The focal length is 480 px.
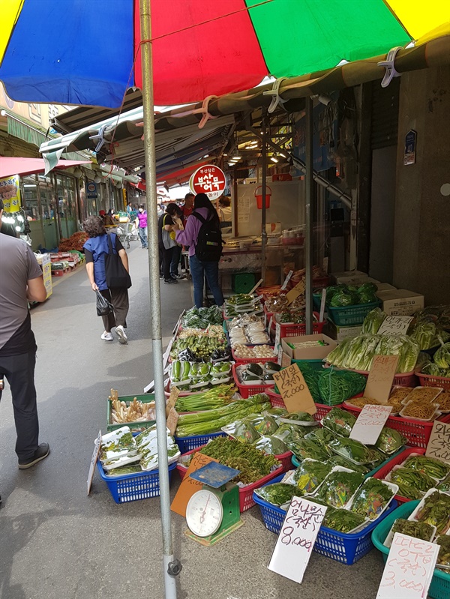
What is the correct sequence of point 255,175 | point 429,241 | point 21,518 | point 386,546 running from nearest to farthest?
point 386,546, point 21,518, point 429,241, point 255,175

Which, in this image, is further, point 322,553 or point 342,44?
point 342,44

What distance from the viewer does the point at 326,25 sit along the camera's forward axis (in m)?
3.79

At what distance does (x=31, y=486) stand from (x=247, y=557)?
1969mm

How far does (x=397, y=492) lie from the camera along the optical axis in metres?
3.02

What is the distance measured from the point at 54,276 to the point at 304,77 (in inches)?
564

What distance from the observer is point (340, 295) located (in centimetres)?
560

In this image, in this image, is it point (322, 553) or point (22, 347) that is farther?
point (22, 347)

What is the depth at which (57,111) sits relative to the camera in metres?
19.6

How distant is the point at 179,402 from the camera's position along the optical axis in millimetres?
4555

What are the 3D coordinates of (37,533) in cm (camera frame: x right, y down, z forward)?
(-132, 164, 333)

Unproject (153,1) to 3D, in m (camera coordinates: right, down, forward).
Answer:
(-0.57, -2.37, 3.78)

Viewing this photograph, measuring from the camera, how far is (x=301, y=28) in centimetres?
392

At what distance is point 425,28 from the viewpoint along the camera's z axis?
3.46 meters

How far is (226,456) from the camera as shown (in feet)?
11.4

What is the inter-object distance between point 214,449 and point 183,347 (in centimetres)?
267

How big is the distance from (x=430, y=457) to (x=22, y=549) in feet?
9.37

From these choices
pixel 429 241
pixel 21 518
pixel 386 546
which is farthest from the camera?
pixel 429 241

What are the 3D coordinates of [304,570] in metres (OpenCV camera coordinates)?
(0.45, 1.53, 2.68)

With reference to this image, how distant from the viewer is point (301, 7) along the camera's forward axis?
3.77 meters

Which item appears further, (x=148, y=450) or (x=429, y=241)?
(x=429, y=241)

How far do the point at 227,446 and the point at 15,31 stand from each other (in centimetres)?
352

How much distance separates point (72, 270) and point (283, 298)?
12.7 metres
